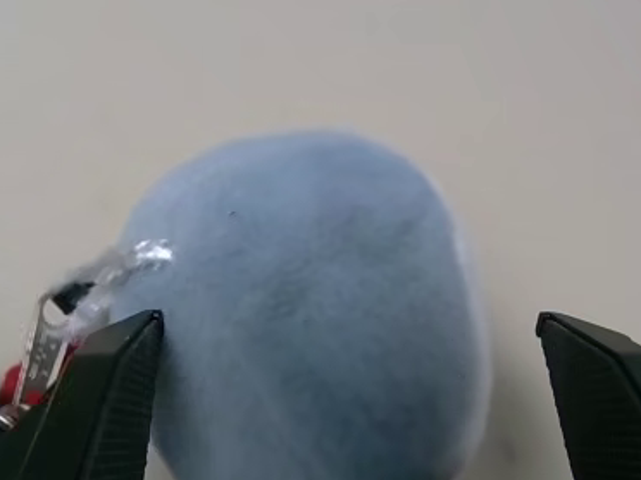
3D dist the surface at <250, 104> to the surface at <21, 334>	8.4 cm
Euclidean distance the surface at <121, 200> to the surface at <488, 461>	11.8 cm
measured depth of the surface at <31, 443>	8.5 cm
depth to the surface at <597, 312>	19.0 cm
the surface at <250, 104> camera range	18.8 cm
direct distance the surface at <597, 312>–the surface at <104, 100>	14.8 cm
depth to the surface at <488, 461>	17.4 cm
